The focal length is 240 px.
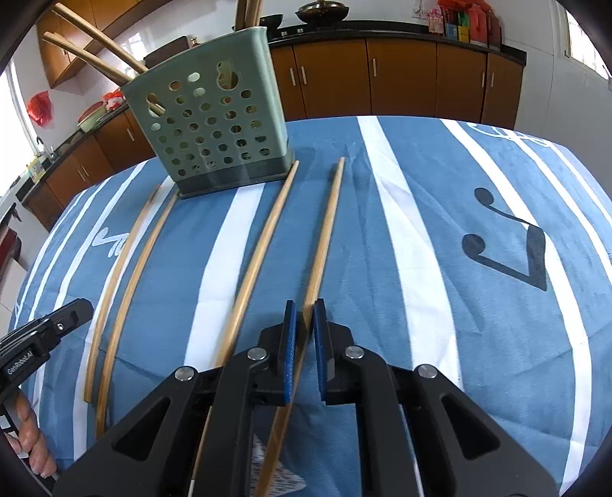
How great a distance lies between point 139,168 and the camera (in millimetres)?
335

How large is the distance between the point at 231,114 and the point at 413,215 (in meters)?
0.168

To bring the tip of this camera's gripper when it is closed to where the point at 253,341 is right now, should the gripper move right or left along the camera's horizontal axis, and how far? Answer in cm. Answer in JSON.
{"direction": "left", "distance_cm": 3.1}

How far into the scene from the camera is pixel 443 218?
161 millimetres

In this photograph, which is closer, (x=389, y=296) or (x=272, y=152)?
(x=389, y=296)

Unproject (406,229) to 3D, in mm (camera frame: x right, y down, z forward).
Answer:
(73, -14, 160)

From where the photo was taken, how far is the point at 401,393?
0.215 feet

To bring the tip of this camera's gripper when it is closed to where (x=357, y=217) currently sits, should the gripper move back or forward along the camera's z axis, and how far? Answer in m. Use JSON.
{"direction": "forward", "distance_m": 0.045}

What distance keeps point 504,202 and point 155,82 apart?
325mm

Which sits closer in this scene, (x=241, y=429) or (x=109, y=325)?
(x=241, y=429)

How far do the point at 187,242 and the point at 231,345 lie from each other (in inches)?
4.23

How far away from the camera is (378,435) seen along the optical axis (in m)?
0.043

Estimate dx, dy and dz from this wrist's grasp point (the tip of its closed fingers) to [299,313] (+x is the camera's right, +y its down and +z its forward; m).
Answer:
(-0.005, 0.001, 0.002)

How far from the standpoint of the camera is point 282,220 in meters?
0.184

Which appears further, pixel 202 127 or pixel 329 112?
pixel 329 112

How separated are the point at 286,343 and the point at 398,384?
0.150ft

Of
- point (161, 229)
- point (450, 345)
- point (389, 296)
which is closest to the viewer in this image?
point (450, 345)

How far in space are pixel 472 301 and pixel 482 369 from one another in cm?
4.4

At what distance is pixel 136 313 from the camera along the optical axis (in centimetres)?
14.9

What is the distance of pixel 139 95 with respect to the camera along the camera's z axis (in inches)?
5.19

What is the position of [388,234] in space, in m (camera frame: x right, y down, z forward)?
(0.058, -0.010, 0.159)

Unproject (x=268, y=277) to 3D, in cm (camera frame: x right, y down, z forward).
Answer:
(-2.4, 1.9, 15.3)

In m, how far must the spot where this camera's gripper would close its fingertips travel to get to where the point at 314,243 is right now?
0.054

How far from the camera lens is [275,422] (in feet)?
0.314

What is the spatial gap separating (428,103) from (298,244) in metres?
1.464

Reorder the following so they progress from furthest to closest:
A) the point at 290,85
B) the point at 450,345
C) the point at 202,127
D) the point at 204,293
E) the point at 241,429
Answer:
the point at 290,85 → the point at 202,127 → the point at 204,293 → the point at 450,345 → the point at 241,429

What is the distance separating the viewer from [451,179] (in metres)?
0.188
